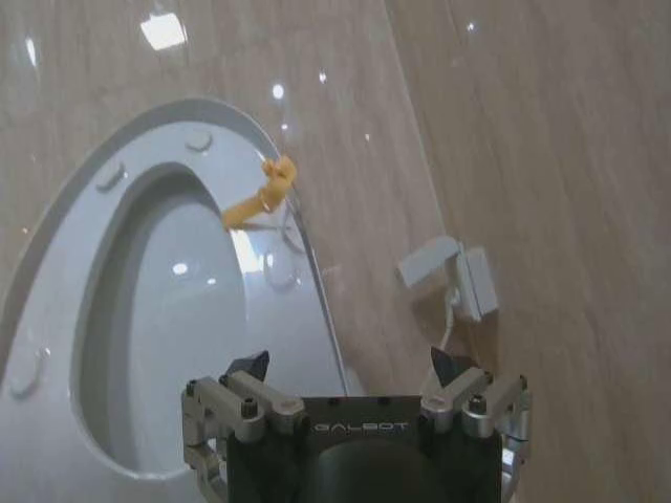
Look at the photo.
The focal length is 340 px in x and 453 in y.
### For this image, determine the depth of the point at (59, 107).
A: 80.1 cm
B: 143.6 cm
A

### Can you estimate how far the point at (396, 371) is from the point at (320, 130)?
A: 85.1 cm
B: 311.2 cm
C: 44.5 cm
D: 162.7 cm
C

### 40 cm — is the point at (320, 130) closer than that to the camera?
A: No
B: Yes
A

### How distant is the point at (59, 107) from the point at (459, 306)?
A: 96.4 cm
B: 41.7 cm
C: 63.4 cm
A

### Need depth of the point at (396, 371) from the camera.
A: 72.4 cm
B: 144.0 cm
A

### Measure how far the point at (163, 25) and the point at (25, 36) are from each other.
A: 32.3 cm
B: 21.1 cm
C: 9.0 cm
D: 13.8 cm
A

